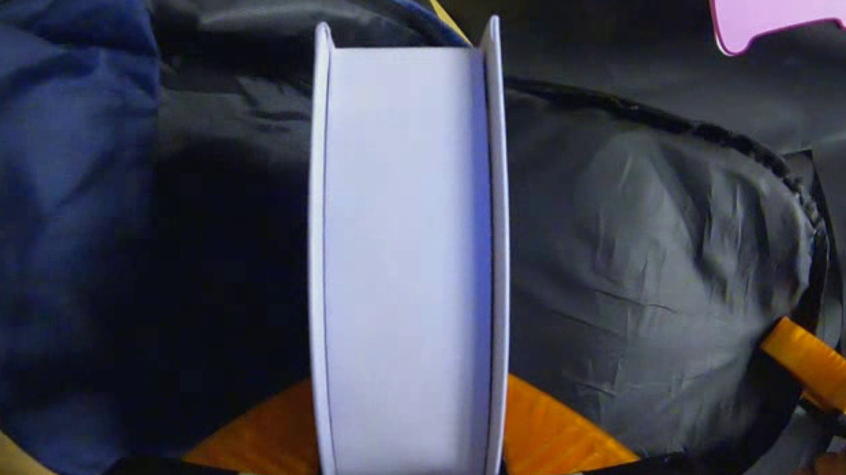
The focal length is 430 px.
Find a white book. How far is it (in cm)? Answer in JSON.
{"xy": [407, 280], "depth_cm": 8.9}
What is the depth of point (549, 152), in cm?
16.1
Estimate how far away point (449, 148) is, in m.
0.09
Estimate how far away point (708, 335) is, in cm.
14.2
